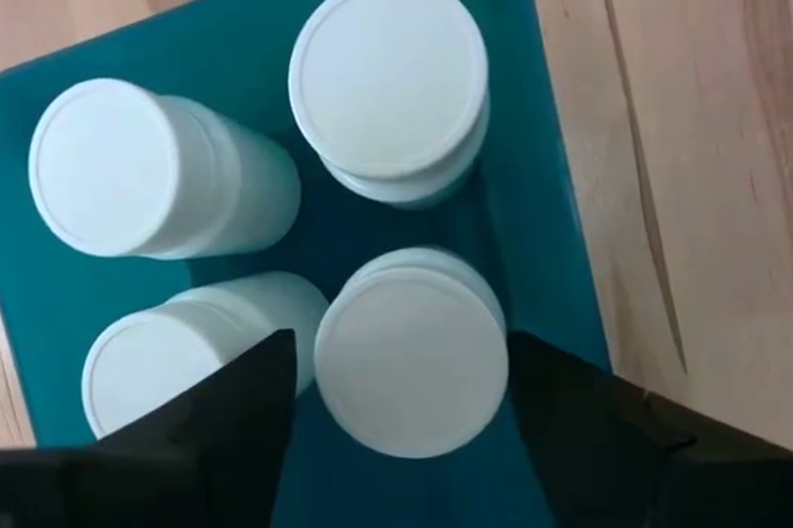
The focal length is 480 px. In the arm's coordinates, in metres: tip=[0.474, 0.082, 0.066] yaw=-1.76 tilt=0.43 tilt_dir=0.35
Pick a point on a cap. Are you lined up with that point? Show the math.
Cap: at (408, 351)
Spot straight below the gripper: (403, 351)
Offset right in the image ≈ 0.004 m
Offset up in the image ≈ 0.004 m
Image right, in the arm's axes = (cos(yaw), sin(yaw)) = (cos(-1.76), sin(-1.76)) = (-0.188, -0.982)
Image up, in the arm's axes = (-sin(yaw), cos(yaw)) = (0.982, -0.188)
Move = offset right × image right + offset up × image up = 0.004 × (-0.188, -0.982) + 0.004 × (0.982, -0.188) = (0.003, -0.005) m
New position = tip + move = (0.474, 0.082) + (0.003, -0.005) = (0.477, 0.077) m
Distance to move = √(0.003² + (-0.005)²) = 0.006 m
Lined up (within 0.02 m)? 0.006 < 0.02, so yes
